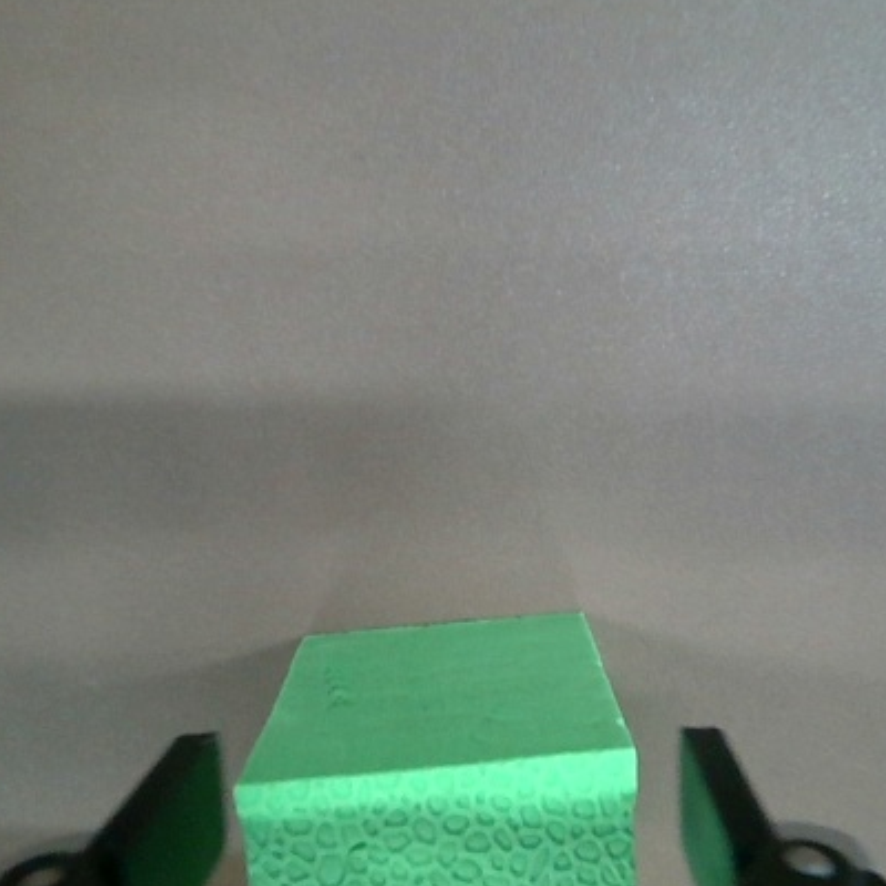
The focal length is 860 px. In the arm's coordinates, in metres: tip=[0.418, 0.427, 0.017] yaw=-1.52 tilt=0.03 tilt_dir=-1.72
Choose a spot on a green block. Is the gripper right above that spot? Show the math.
Green block: pixel (437, 789)
Going straight down, the gripper lands at: (451, 751)
Error right in the image ≈ 0.000 m
Error up in the image ≈ 0.016 m (measured in the arm's xy plane; from this camera angle, the point appears below the landing spot)
Image right, in the arm's axes = (cos(yaw), sin(yaw)) = (cos(-1.52), sin(-1.52)) = (0.051, -0.999)
Image up, in the arm's axes = (-sin(yaw), cos(yaw)) = (0.999, 0.051)
Move = error right × image right + error up × image up = 0.000 × (0.051, -0.999) + 0.016 × (0.999, 0.051) = (0.016, 0.001) m
Goal = tip + move = (0.418, 0.427) + (0.016, 0.001) = (0.434, 0.428) m
Length of the move = √(0.016² + 0.001²) = 0.016 m
Lined up (within 0.02 m)? 0.016 < 0.02, so yes
